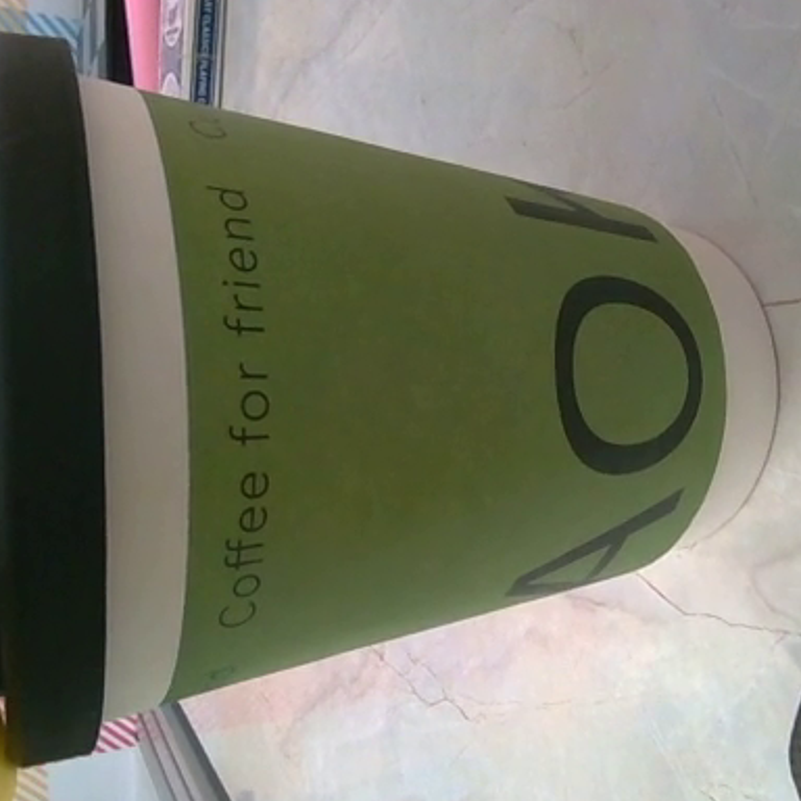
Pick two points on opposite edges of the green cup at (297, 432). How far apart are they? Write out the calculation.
Physical span ≈ 6.7 cm
Opposite edges: (187, 104), (368, 644)
Apparent span = √((368 − 187)² + (644 − 104)²) = 570 px
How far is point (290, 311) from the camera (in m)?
0.081
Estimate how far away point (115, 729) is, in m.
0.721
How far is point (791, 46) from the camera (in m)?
0.124
